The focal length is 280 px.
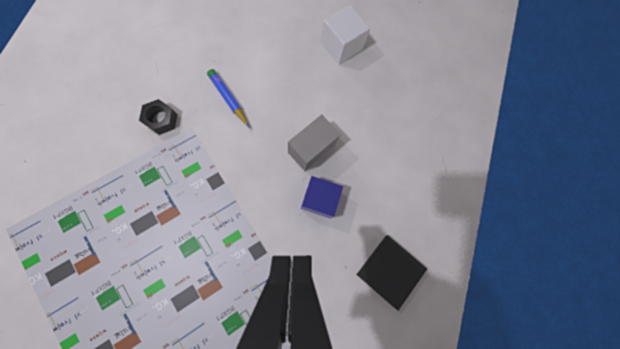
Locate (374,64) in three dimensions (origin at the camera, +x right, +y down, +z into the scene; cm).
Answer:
(8.3, -14.2, 35.6)

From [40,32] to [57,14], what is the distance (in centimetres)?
3.1

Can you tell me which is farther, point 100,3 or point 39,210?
point 100,3

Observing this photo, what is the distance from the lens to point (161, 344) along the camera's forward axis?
27.3 cm

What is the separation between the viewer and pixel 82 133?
31.0 centimetres

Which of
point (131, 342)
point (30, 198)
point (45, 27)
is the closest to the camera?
point (131, 342)

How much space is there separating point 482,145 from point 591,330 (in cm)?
131.3

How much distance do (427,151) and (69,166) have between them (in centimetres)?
40.8

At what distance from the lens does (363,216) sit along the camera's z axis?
12.38 inches

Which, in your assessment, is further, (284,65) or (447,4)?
(447,4)

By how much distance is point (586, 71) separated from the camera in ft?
4.351

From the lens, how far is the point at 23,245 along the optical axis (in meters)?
0.282

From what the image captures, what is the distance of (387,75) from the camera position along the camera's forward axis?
0.354 meters

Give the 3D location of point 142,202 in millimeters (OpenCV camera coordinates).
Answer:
(-181, 30, 299)

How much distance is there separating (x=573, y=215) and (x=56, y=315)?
163.5 centimetres

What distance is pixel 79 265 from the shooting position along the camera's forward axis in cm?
28.2

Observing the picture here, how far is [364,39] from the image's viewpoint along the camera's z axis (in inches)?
13.19
